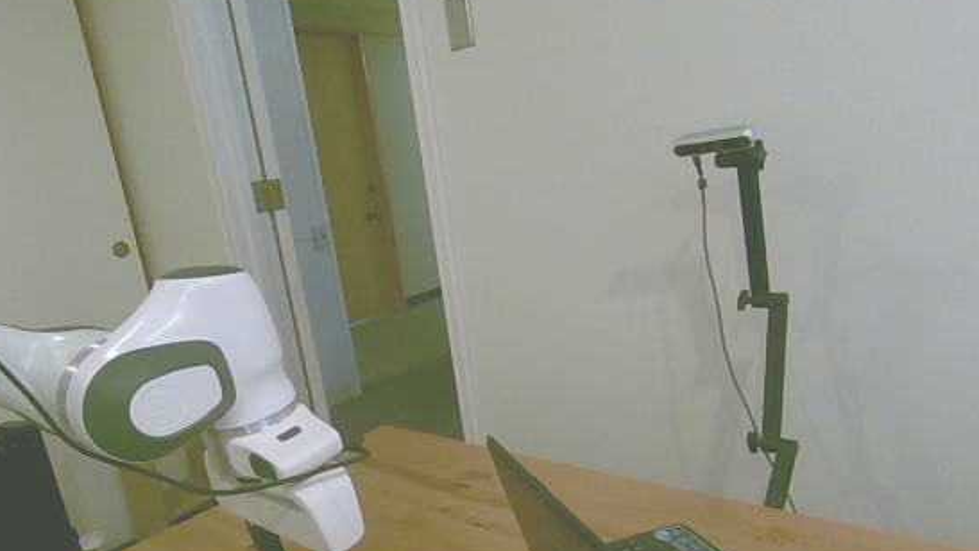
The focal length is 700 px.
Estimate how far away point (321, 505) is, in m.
0.582
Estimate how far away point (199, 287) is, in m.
0.556
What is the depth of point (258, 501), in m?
0.652
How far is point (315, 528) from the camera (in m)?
0.598
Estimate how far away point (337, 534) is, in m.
0.591
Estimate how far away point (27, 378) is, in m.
0.555
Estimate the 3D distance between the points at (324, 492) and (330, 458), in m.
0.029
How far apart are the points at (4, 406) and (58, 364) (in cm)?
6.1
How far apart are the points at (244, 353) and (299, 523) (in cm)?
15.7
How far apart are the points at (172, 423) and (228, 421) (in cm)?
6.8
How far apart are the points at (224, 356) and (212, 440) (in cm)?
9.1
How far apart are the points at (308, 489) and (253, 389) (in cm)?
9.6
